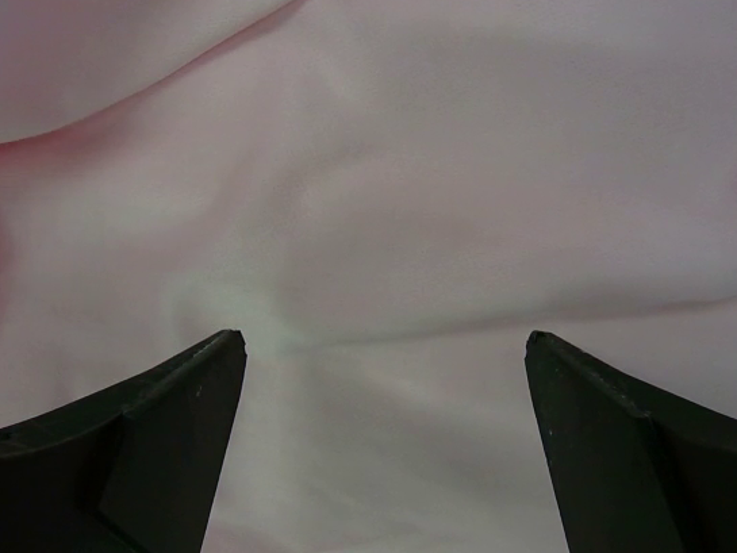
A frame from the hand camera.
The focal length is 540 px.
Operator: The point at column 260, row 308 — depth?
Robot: I'd estimate 0.190 metres.
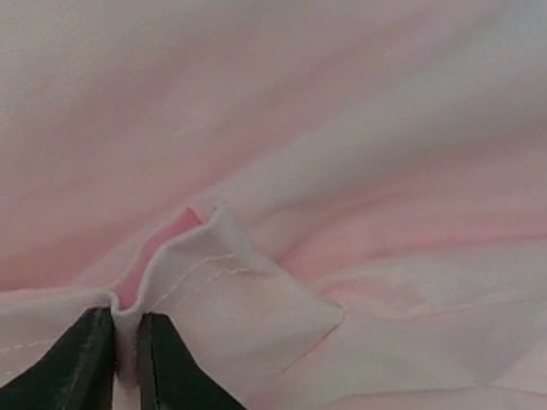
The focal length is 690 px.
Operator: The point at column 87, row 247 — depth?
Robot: I'd estimate 0.167 metres.
